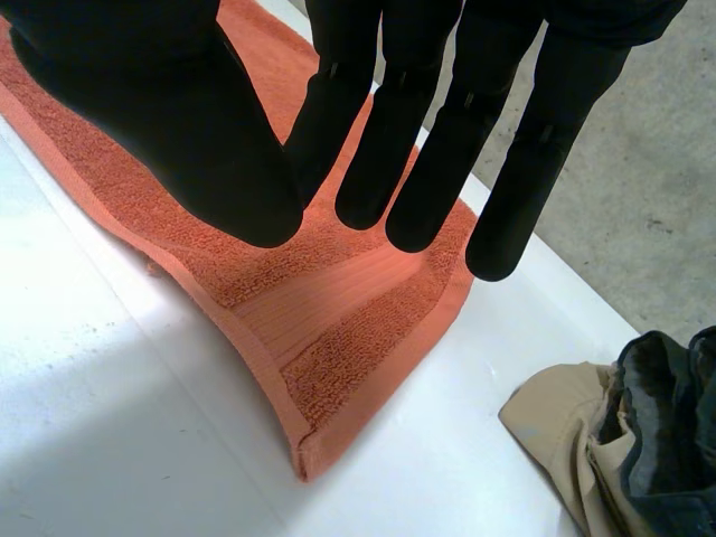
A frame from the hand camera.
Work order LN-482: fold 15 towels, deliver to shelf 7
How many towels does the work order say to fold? The work order says to fold 15 towels.
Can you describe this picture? A black robotic hand hovers over an orange towel on a white surface, with tan and dark fabric items at the lower right and a concrete-like floor beyond.
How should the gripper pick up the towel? Pinch an edge or corner gently
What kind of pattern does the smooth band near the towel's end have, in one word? Ribbed
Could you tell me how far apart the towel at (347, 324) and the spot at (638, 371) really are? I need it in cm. 21.3 cm
